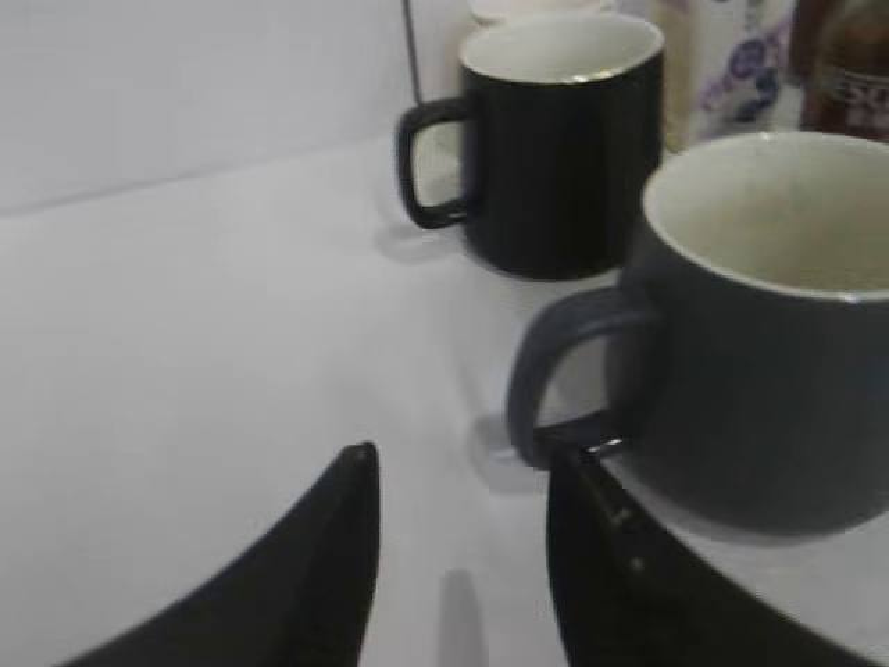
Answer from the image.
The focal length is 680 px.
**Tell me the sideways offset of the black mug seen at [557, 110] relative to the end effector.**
0.037m right

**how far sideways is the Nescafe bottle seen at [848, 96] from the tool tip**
0.158m right

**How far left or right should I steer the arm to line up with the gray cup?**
0.064m right

